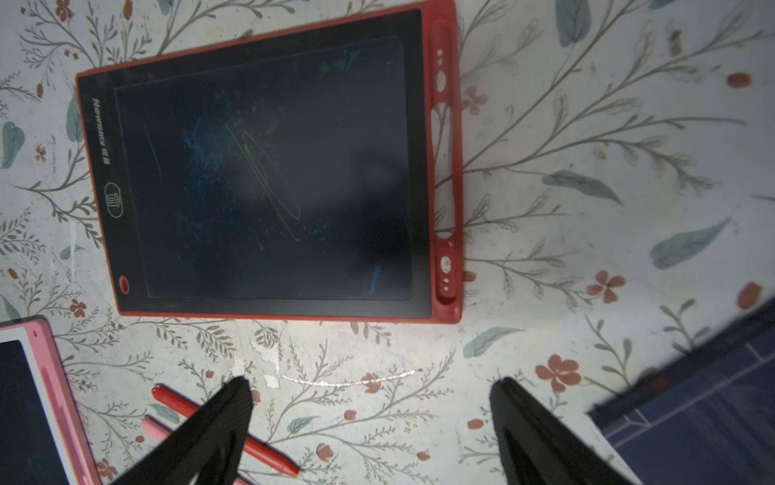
> Is the red tablet at (269, 168) less than 6 cm from where the fingers end? Reply YES or NO.
NO
